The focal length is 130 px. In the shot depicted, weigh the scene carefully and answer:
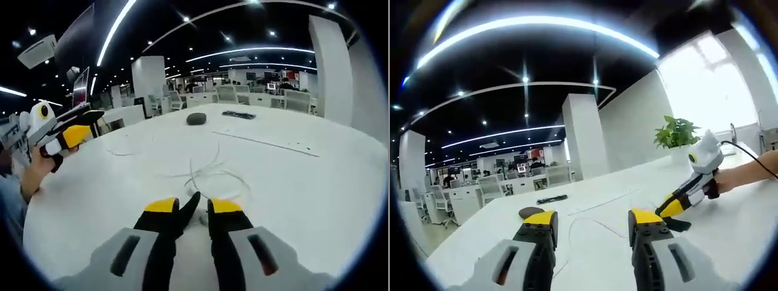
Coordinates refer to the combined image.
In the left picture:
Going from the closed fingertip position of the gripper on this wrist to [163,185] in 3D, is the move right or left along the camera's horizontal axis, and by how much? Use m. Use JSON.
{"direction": "left", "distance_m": 0.054}

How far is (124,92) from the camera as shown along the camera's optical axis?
4.45 metres

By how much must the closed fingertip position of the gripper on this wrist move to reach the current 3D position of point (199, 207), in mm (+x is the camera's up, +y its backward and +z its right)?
(-17, -9, -5)

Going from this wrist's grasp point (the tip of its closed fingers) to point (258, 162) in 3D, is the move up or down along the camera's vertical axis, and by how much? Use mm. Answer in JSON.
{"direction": "up", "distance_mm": 24}

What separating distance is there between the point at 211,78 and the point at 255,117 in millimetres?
5247

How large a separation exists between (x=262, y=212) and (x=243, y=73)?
5604 mm

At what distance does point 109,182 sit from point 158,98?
4192 millimetres

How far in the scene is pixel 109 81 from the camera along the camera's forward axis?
442.1 cm

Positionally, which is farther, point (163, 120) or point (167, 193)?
point (163, 120)

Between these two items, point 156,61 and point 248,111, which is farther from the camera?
point 156,61

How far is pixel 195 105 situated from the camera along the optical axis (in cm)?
282.6

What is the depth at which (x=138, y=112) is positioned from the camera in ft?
6.44

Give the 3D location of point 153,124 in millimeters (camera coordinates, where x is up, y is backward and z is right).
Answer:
(88, -533, -174)

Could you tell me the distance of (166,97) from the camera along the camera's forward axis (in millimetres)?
3451

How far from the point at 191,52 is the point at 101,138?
16.791ft

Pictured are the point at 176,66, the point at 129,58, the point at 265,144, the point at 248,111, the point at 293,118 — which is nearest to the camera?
the point at 265,144

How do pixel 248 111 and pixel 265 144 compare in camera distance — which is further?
pixel 248 111

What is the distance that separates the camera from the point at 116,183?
0.604 feet

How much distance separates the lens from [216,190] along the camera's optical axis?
6.25 inches

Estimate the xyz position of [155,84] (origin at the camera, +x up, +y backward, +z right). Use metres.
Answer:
(2.119, -4.076, -1.320)

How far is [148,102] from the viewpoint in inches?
158.81

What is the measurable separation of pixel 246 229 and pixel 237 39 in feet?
15.09

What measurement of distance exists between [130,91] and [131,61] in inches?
49.31

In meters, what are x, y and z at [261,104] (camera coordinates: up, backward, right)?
(0.680, -1.874, 1.151)

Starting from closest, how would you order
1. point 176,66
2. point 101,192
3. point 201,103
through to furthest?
1. point 101,192
2. point 201,103
3. point 176,66

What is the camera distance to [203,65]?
15.870 feet

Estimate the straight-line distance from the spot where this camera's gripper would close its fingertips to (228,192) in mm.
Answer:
41
